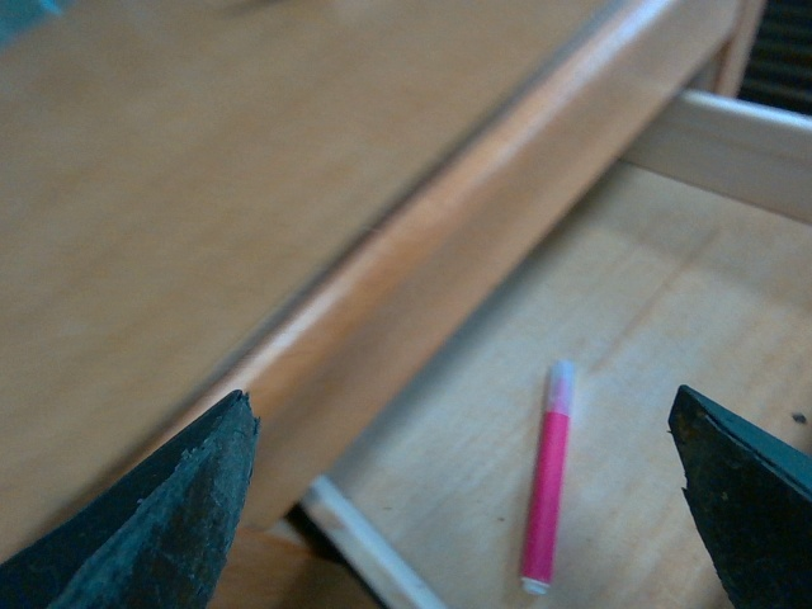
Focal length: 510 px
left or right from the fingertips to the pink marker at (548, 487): right
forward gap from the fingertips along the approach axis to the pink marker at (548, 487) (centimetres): 11.8
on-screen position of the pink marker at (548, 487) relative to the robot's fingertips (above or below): below
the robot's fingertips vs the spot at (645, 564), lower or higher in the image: higher
